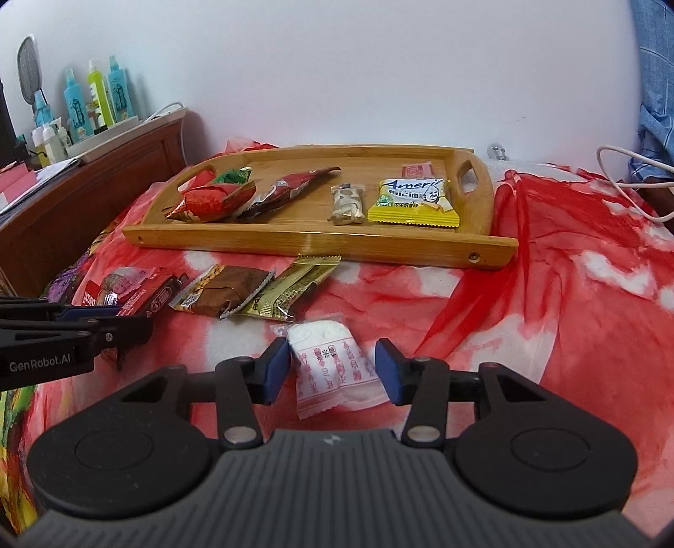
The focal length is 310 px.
dist point [235, 366] to point [233, 320]? In mm, please. Answer: 130 mm
dist point [327, 192] to point [195, 260]? In mm, please. Answer: 160 mm
dist point [292, 310] to point [221, 91]? In mm, please. Answer: 614 mm
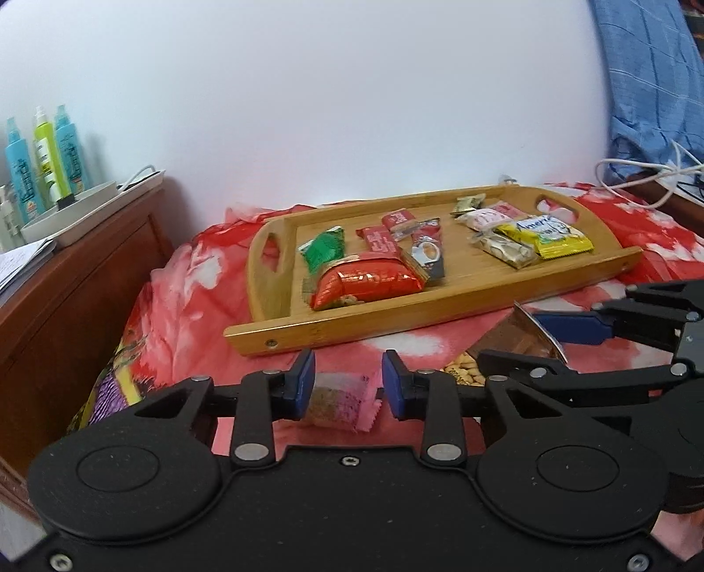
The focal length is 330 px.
dist point [518, 289] to point [412, 408]? In mm, please. Answer: 186 mm
dist point [169, 357] to point [532, 298]? In mm, please. Answer: 318 mm
dist point [377, 261] to point [190, 518]? In mm, please. Answer: 226 mm
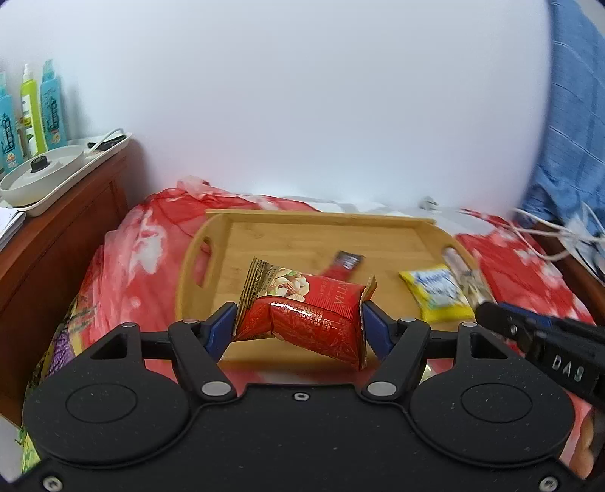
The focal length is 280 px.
dist point [128, 110] to point [376, 183]? In mm, please. Answer: 588 mm
dist point [495, 405] to point [270, 249]? In mm, please. Answer: 367 mm
dist point [395, 41] to point [221, 228]? In mm, please. Answer: 487 mm
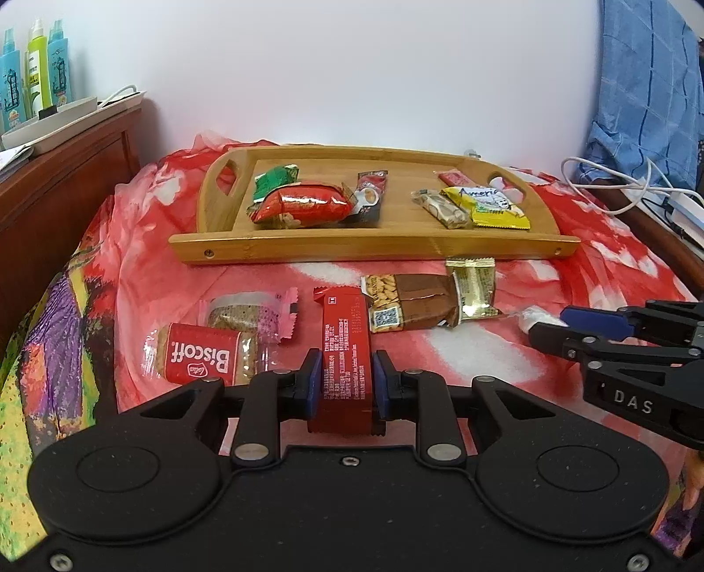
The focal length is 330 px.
dist point [439, 84] to point [560, 423]? In mm, please. Answer: 675 mm
dist point [395, 136] to point [405, 94]? In mm, please. Answer: 92 mm
dist point [427, 79] to point [285, 170]? In mm, please. Answer: 417 mm
